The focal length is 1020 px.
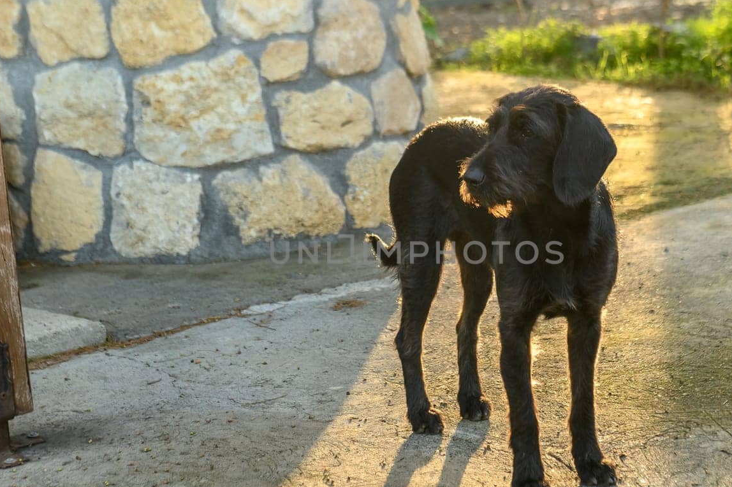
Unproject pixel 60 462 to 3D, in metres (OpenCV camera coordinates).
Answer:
(-1.01, 0.72, 3.42)

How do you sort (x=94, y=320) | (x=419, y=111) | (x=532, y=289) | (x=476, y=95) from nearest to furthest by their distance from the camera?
1. (x=532, y=289)
2. (x=94, y=320)
3. (x=419, y=111)
4. (x=476, y=95)

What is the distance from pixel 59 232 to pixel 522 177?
10.4 feet

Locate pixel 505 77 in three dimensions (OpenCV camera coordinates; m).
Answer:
(1.28, -1.53, 9.35)

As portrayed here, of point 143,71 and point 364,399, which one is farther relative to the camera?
point 143,71

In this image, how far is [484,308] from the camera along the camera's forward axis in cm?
379

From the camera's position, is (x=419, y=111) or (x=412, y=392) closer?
(x=412, y=392)

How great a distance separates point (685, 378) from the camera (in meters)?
3.72

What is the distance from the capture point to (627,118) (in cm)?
772

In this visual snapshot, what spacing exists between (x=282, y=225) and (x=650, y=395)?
247cm

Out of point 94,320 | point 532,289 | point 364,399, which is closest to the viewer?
point 532,289

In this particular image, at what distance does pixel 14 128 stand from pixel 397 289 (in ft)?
7.26

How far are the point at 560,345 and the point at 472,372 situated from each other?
2.33 feet

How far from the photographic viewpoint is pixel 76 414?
3.79 meters

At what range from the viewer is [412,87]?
5800 millimetres

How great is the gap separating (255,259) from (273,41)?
45.4 inches

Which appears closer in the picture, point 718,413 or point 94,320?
point 718,413

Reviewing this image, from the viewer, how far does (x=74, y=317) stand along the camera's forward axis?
466cm

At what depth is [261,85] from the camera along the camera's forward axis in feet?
17.7

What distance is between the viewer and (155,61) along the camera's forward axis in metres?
5.25

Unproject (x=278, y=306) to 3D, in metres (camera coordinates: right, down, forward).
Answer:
(-0.41, 0.30, 4.80)

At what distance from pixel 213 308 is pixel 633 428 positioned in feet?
7.07

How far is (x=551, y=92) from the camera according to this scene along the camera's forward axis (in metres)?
3.11
